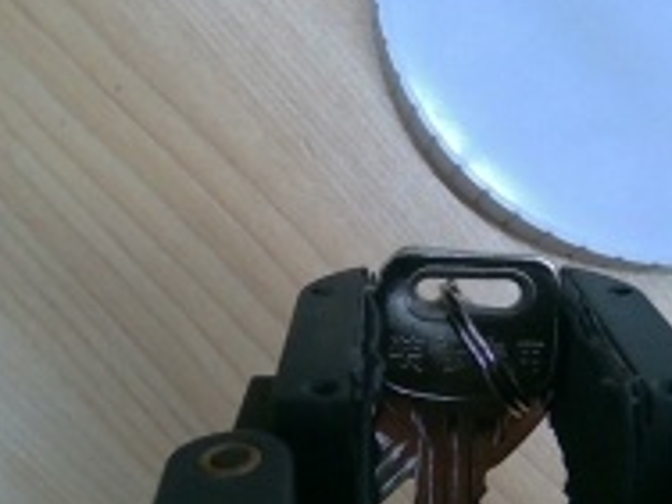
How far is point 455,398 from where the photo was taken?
0.306ft

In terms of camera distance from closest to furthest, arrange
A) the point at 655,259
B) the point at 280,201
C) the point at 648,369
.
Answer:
the point at 648,369
the point at 655,259
the point at 280,201

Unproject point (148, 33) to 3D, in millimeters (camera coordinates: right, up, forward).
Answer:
(-53, 63, 232)

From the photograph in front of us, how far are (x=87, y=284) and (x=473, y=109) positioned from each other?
0.12 m

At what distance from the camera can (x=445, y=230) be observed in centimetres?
22.0

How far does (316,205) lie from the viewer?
22.3 centimetres

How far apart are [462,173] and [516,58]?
35 mm

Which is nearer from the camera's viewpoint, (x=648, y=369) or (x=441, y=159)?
(x=648, y=369)

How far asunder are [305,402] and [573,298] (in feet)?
0.13

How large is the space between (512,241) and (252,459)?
0.518 ft

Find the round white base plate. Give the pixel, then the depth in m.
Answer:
[670, 44], 0.210 m

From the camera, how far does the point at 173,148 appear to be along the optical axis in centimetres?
22.7

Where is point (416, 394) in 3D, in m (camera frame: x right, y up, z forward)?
(0.010, -0.018, 0.094)

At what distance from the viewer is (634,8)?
0.21 meters

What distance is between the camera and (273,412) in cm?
7.7

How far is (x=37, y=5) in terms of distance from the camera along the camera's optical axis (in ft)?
0.77

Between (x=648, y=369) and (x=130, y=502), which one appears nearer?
(x=648, y=369)

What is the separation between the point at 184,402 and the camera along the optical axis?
0.22 meters
